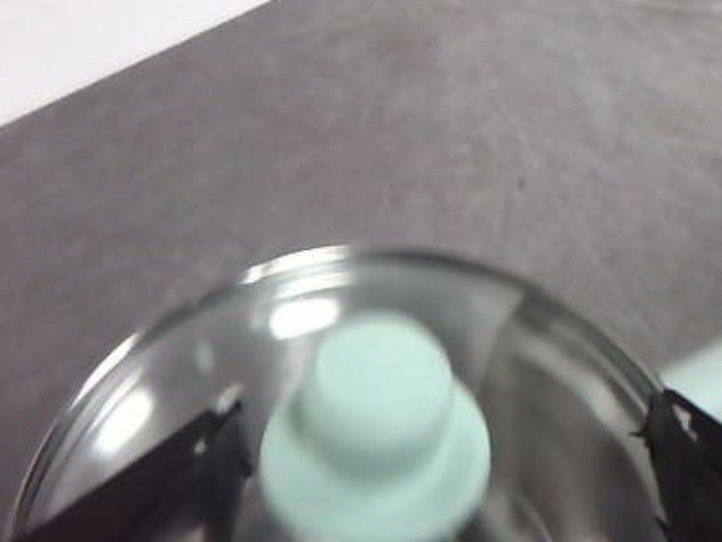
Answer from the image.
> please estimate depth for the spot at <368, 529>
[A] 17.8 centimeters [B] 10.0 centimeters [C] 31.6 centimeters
[A] 17.8 centimeters
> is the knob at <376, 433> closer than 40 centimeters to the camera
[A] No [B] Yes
[B] Yes
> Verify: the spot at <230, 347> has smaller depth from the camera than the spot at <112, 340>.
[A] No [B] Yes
[B] Yes
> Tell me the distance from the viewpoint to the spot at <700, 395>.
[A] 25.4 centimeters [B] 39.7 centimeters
[A] 25.4 centimeters
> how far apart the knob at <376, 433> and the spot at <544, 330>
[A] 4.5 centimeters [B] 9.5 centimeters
[B] 9.5 centimeters
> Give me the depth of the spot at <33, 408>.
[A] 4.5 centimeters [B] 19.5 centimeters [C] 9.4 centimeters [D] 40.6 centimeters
[D] 40.6 centimeters
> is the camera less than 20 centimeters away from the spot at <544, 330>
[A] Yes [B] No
[B] No
